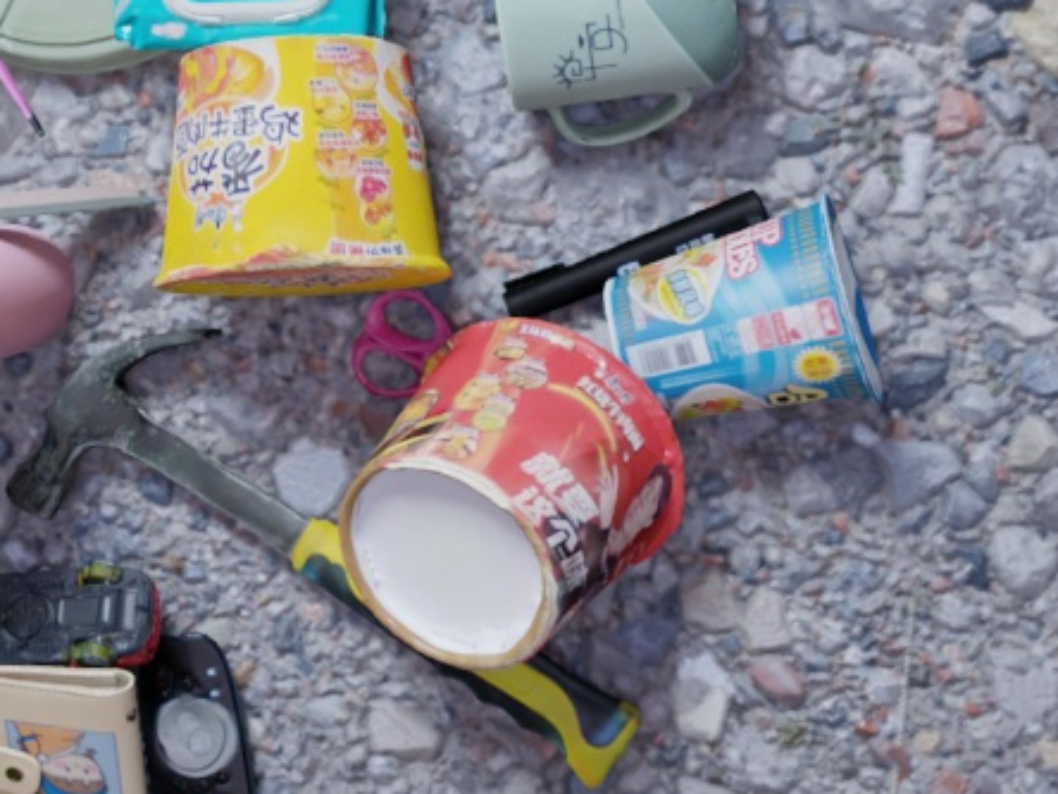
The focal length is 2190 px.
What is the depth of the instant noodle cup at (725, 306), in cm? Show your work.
Edges: (614, 353), (853, 267)
True size: about 11.7 cm
Size in the image = sqrt((853 - 614)^2 + (353 - 267)^2) = 254 px
Distance from the camera = focal length * true size / size in the image = 2190 * 11.7 / 254 = 100.9 cm
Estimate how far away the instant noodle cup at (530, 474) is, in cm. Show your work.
Edges: (621, 358), (401, 640)
True size: about 16.1 cm
Size in the image = sqrt((621 - 401)^2 + (640 - 358)^2) = 358 px
Distance from the camera = focal length * true size / size in the image = 2190 * 16.1 / 358 = 98.5 cm
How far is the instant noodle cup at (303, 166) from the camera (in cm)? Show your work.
Edges: (155, 278), (449, 278)
True size: about 13.7 cm
Size in the image = 449 - 155 = 294 px
Distance from the camera = focal length * true size / size in the image = 2190 * 13.7 / 294 = 102.1 cm
